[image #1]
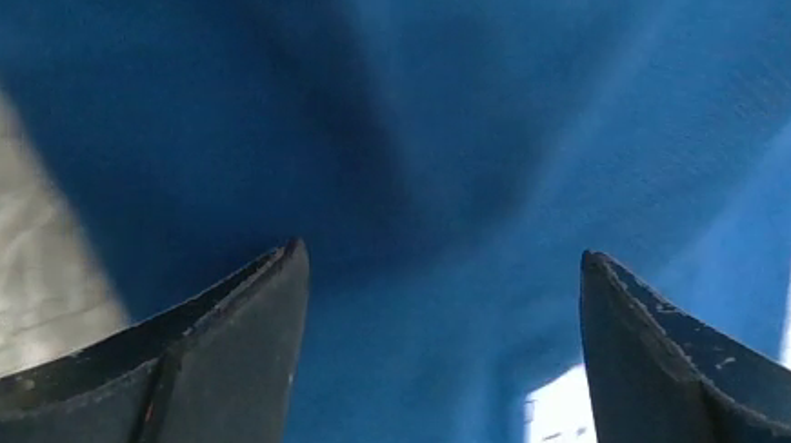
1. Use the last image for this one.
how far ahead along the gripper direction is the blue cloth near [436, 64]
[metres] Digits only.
0.035
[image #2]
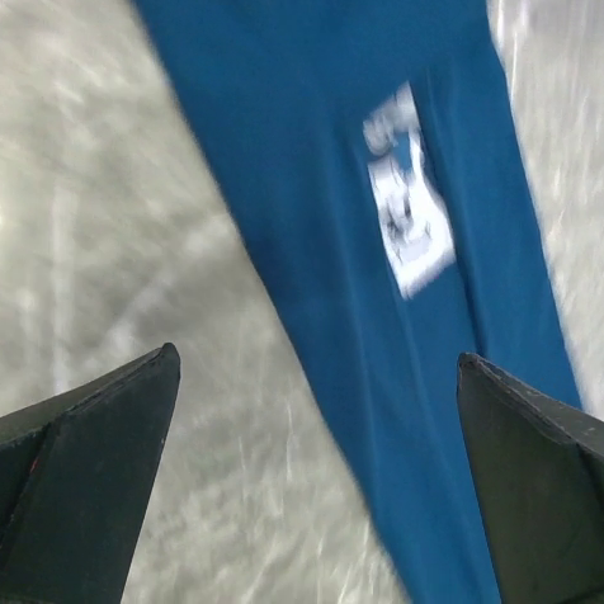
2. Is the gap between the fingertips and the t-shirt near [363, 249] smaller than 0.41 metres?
Yes.
